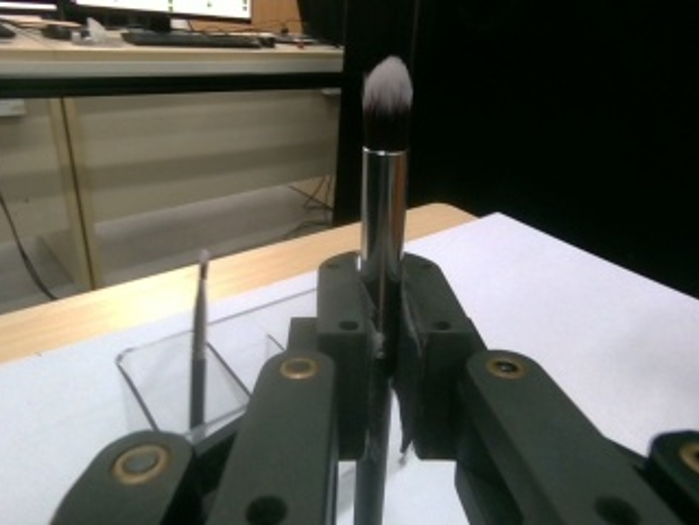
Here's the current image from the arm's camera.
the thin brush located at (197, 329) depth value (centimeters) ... 23.3
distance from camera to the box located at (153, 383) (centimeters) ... 22.6
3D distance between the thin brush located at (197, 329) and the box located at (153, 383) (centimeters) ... 3.3
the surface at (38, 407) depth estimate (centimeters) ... 29.9
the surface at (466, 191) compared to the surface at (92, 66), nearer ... surface at (92, 66)
